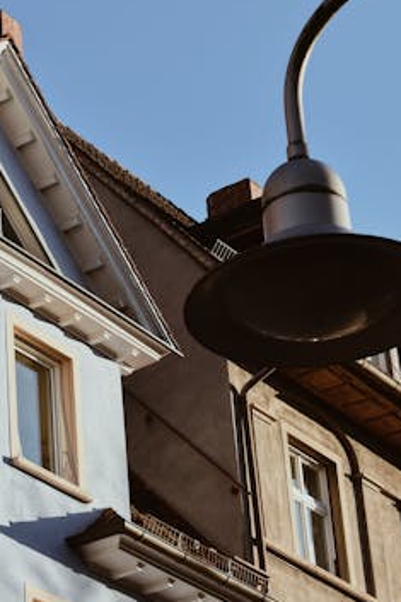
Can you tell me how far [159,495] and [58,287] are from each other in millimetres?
4420

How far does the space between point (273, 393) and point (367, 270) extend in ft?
64.4

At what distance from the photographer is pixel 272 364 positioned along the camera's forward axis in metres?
9.39

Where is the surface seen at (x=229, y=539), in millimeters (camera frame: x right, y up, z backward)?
(372, -3085, -26646)

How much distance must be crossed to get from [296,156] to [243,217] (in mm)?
22532

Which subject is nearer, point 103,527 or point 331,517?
point 103,527

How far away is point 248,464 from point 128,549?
430 cm

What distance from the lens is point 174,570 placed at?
23.8m

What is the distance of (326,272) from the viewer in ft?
28.7

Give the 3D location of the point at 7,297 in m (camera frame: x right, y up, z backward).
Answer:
(-2.26, 0.04, -24.00)

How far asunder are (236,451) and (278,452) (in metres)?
1.11

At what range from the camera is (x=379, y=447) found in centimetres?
3057

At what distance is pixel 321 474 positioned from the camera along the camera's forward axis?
96.2 feet

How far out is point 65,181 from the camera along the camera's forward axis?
2556 centimetres

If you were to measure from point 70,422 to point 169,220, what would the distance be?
18.9 ft

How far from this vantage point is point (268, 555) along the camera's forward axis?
2658 cm

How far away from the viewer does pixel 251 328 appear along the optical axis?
9.01 metres

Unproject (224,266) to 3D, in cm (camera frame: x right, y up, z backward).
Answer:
(10, 15, -873)

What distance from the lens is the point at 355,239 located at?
8.51m

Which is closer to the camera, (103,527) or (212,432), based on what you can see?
(103,527)

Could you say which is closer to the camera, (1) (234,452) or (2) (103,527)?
(2) (103,527)
